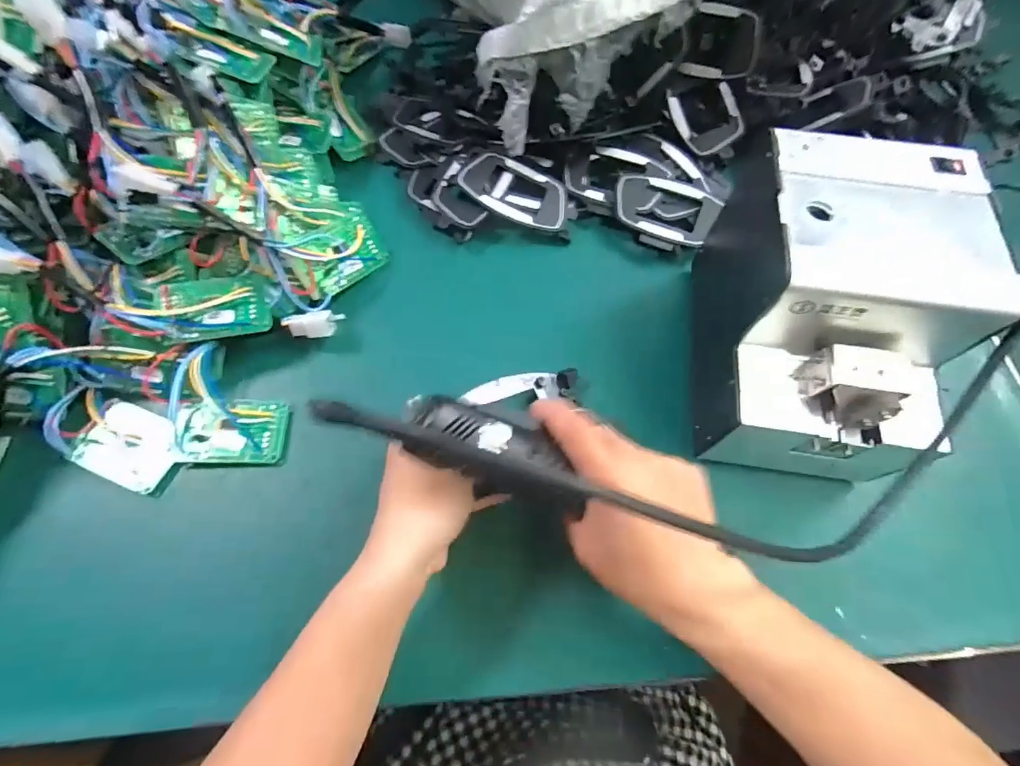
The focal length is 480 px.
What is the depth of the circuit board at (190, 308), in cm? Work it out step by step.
Edges: (111, 313), (267, 294)
Actual size ≈ 11.8 cm
Apparent size = √((267 - 111)² + (313 - 294)²) = 157 px
Depth = focal length × actual size / apparent size = 480 × 11.8 / 157 = 36.1 cm
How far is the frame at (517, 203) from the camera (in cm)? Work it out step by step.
Edges: (461, 170), (567, 221)
Actual size ≈ 10.8 cm
Apparent size = √((567 - 461)² + (221 - 170)²) = 118 px
Depth = focal length × actual size / apparent size = 480 × 10.8 / 118 = 43.9 cm
